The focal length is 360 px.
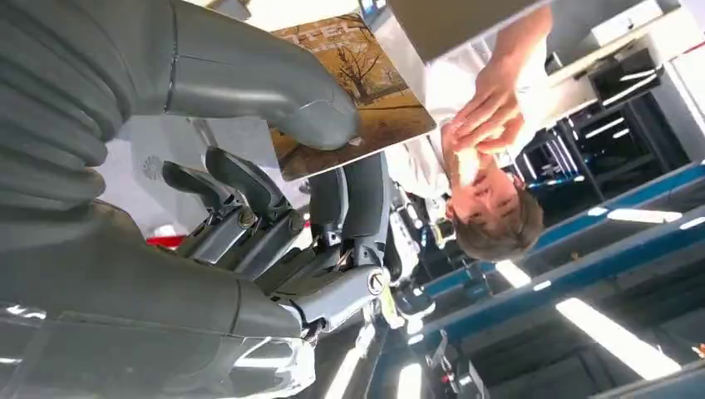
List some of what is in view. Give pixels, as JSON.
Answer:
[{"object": "card", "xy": [353, 91]}]

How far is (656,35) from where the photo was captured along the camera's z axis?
7.516ft
